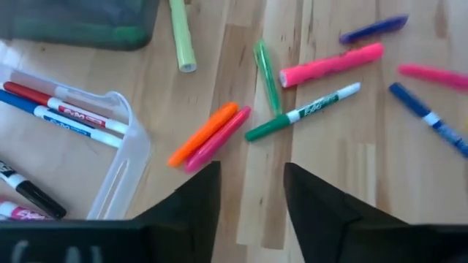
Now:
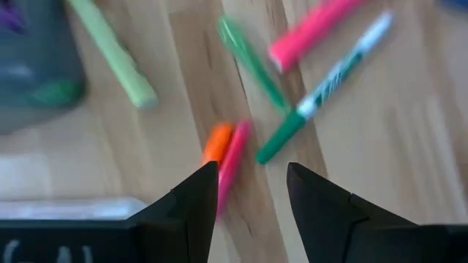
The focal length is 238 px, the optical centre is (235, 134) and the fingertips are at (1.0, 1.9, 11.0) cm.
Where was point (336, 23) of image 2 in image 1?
[328, 74]
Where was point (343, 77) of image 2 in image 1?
[322, 106]
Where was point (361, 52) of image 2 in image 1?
[337, 96]
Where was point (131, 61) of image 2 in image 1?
[189, 38]
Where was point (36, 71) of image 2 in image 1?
[123, 15]
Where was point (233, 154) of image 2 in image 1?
[230, 127]
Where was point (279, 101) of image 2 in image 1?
[276, 104]
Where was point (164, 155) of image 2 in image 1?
[180, 108]
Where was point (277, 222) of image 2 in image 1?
[242, 187]
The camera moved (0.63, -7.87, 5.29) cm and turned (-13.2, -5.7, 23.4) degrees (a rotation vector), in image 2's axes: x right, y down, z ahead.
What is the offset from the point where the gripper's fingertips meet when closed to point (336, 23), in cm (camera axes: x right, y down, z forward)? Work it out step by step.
Same point in image 1: (328, 74)
Lens distortion: small
Without the rotation = (328, 74) rotated by (13.2, 5.7, -23.4) degrees = (319, -36)
Disparity in y = -36 - 23 = -59 px
Pixels from centre = -36 - 134 = -170 px
Depth = (focal length * move down - pixels from centre * move ahead) / disparity = (238 * (-7.87) - (-170) * 5.29) / (-59) = (-1873.06 - (-899.3)) / (-59) = -973.76 / (-59) = 16.5 cm
Right of the camera = (x - centre x) * depth / focal length = (336 - 235) * 16.5 / 238 = 7.0 cm
Down from the camera = (y - centre y) * depth / focal length = (23 - 134) * 16.5 / 238 = -7.7 cm
Offset = (right, down, depth) - fingertips = (7.0, -7.7, 16.5) - (1.0, 1.9, 11.0) = (6.0, -9.6, 5.5) cm
Would the fingertips close on that exact spot? no
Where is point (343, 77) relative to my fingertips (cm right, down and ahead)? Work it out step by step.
Same point in image 1: (322, 106)
Lens distortion: small
Without the rotation = (322, 106) rotated by (13.2, 5.7, -23.4) degrees = (324, 5)
Disparity in y = 5 - 77 = -72 px
Pixels from centre = 5 - 134 = -129 px
Depth = (focal length * move down - pixels from centre * move ahead) / disparity = (238 * (-7.87) - (-129) * 5.29) / (-72) = (-1873.06 - (-682.41)) / (-72) = -1190.65 / (-72) = 16.5 cm
Right of the camera = (x - centre x) * depth / focal length = (343 - 235) * 16.5 / 238 = 7.5 cm
Down from the camera = (y - centre y) * depth / focal length = (77 - 134) * 16.5 / 238 = -4.0 cm
Offset = (right, down, depth) - fingertips = (7.5, -4.0, 16.5) - (1.0, 1.9, 11.0) = (6.5, -5.9, 5.5) cm
Would the fingertips close on that exact spot? no
